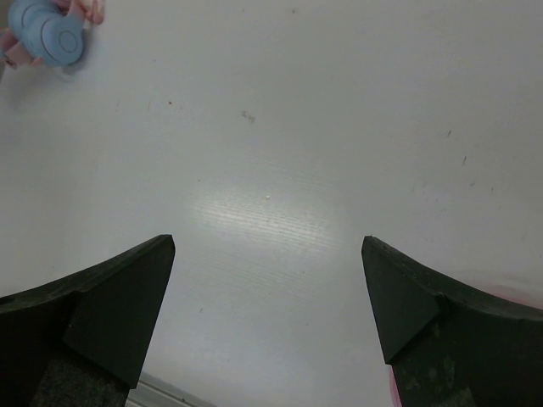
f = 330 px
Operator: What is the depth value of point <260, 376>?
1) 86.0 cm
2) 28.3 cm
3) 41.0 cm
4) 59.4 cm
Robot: 3
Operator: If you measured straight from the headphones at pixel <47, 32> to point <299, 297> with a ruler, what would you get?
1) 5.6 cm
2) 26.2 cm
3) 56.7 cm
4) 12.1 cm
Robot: 3
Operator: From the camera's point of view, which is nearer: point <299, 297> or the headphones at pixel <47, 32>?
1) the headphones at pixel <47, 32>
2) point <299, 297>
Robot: 2
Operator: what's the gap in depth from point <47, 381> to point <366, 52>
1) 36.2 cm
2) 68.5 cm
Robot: 1
